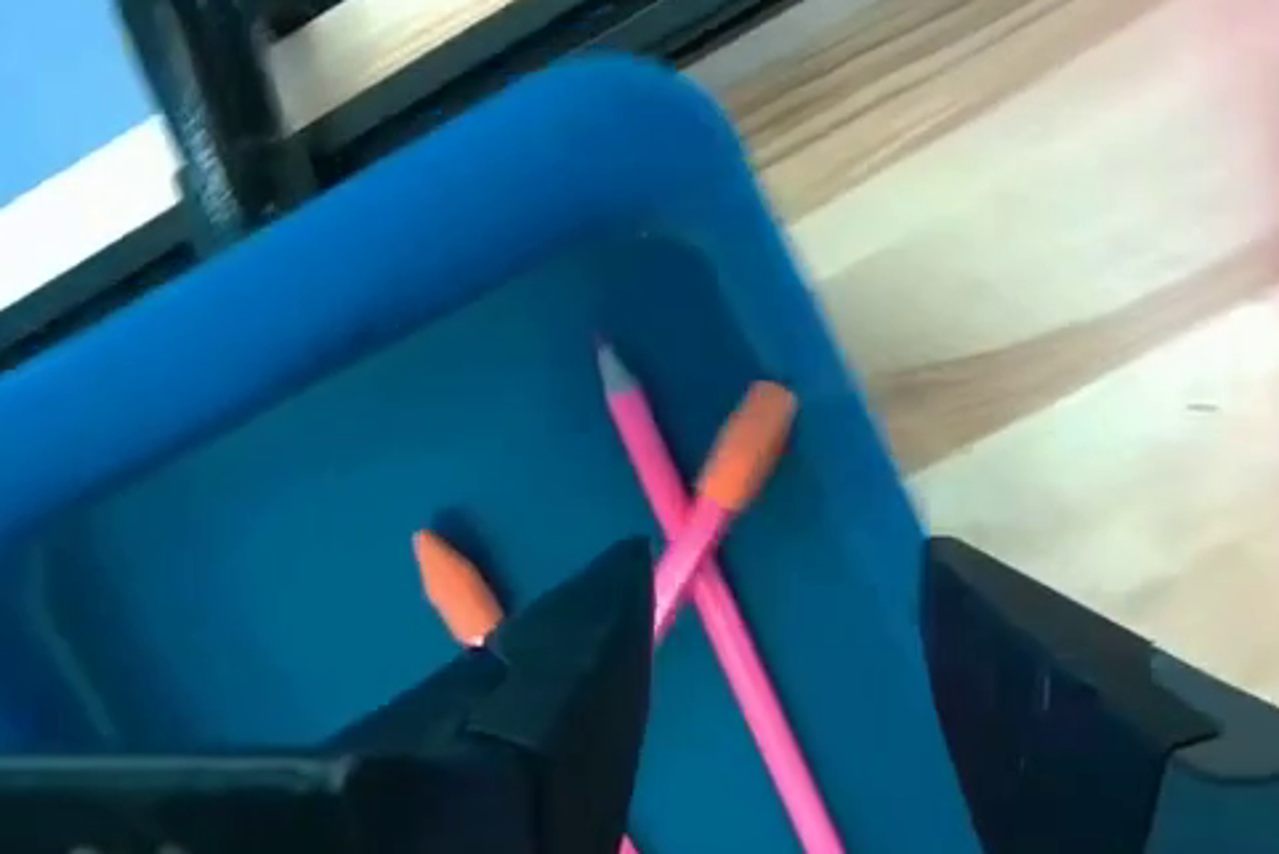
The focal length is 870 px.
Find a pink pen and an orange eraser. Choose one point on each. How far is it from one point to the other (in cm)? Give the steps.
Pink pen: at (626, 400), depth ~ 17.6 cm
Orange eraser: at (751, 440), depth ~ 16.9 cm
Offset across the image ~ 2.6 cm
Depth offset = 17.6 - 16.9 = 0.7 cm
Distance = sqrt(offset across the image**2 + depth offset**2) = sqrt(2.6**2 + 0.7**2) = 2.7 cm
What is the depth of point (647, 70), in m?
0.109
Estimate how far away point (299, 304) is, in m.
0.139
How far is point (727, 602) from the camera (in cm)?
17.8
